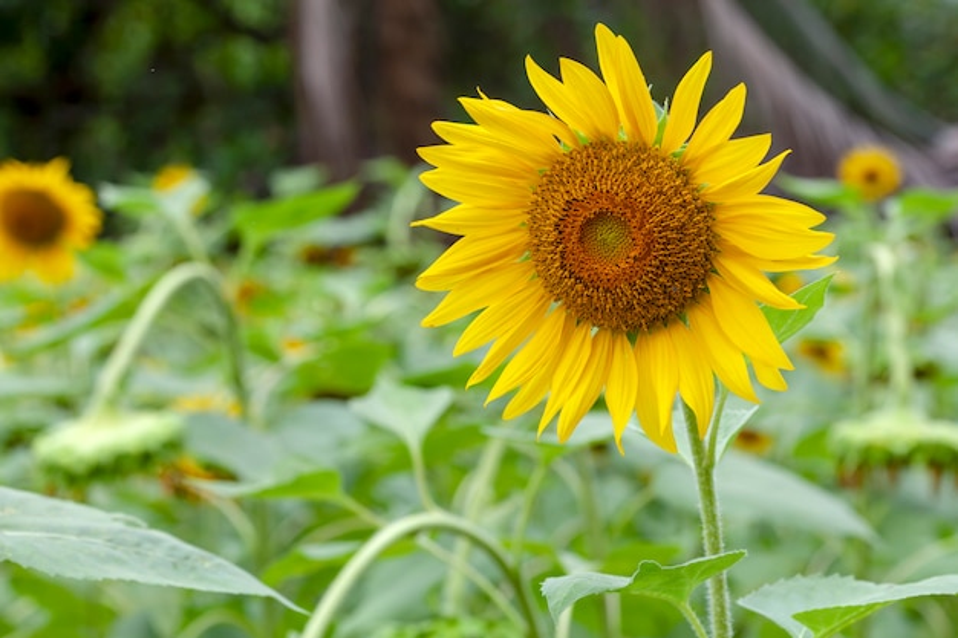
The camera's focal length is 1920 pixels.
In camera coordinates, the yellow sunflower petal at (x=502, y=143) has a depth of 79.0 centimeters.
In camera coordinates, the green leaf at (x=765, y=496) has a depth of 113.7 centimeters.
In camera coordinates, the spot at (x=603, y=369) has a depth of 79.8 centimeters.
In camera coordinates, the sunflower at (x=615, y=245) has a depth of 81.0 centimeters.
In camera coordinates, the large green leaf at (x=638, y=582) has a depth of 72.0 centimeters.
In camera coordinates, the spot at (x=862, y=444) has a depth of 125.3 centimeters.
